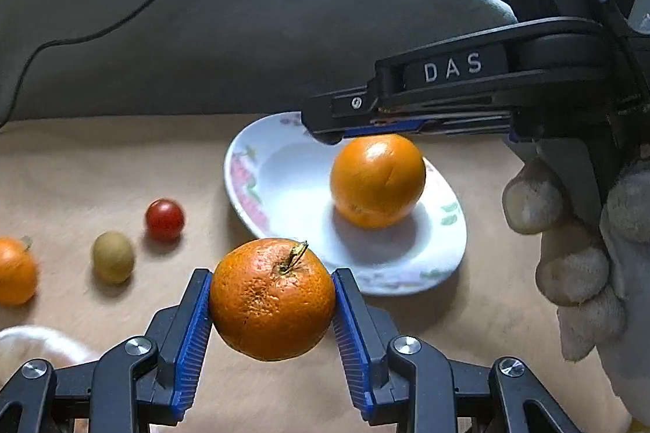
1. To keep the peeled pomelo segment from colliding with the large orange @ 377,172, which sideways direction in the image should it not be moved, left or right? Format: JSON
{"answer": "right"}
2. Reading the photo row by row from the top, which of the large orange @ 377,172 or the small tangerine @ 7,269 would you reach first? Format: JSON
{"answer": "the large orange"}
3. Turned a quarter turn counterclockwise, would the peeled pomelo segment sit above the large orange @ 377,172 in the picture? Format: JSON
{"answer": "no"}
4. At a constant speed, which of the large orange @ 377,172 or the stemmed tangerine @ 272,299 would the camera reach sooner if heading straight for it? Format: JSON
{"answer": "the stemmed tangerine"}
5. Which side of the photo, bottom or top, should a crop start from so that the small tangerine @ 7,269 disappears before the large orange @ 377,172? Format: JSON
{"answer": "bottom"}
6. If you stood facing the lens, would the stemmed tangerine @ 272,299 be on your right compared to the longan? Format: JSON
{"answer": "no"}
